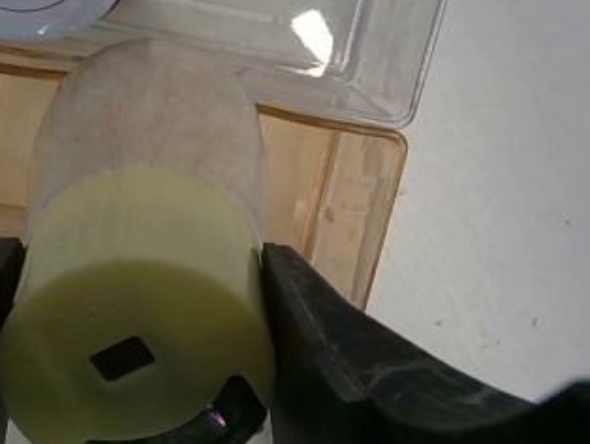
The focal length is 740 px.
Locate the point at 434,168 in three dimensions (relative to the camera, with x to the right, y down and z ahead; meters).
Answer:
(0.057, -0.023, 0.322)

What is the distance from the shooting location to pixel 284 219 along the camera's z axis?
1.047 ft

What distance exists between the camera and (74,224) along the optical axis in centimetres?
12.3

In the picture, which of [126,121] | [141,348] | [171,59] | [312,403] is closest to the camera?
[312,403]

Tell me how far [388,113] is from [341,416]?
9.45 inches

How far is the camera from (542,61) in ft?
1.032

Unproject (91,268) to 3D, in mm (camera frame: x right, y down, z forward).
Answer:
(-32, 7, 113)

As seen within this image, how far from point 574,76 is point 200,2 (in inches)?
6.12

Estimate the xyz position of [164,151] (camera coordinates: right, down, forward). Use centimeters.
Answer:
(-2.6, -1.4, 14.3)

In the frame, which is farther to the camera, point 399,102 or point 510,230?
point 510,230

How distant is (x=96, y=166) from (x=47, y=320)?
34 millimetres

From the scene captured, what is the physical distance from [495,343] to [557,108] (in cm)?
10.8

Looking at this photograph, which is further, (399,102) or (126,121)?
(399,102)

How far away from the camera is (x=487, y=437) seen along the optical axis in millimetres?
47

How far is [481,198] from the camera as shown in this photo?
1.082 feet

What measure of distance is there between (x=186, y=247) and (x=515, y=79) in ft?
0.759

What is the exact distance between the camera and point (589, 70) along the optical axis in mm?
319

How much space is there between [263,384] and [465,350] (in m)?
0.243

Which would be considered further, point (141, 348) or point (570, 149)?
point (570, 149)

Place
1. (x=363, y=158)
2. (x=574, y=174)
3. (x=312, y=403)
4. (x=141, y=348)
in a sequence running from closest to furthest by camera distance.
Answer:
(x=312, y=403) → (x=141, y=348) → (x=363, y=158) → (x=574, y=174)

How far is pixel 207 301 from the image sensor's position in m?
0.118

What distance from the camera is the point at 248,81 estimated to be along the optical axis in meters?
0.298

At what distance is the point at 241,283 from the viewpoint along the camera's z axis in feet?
0.400
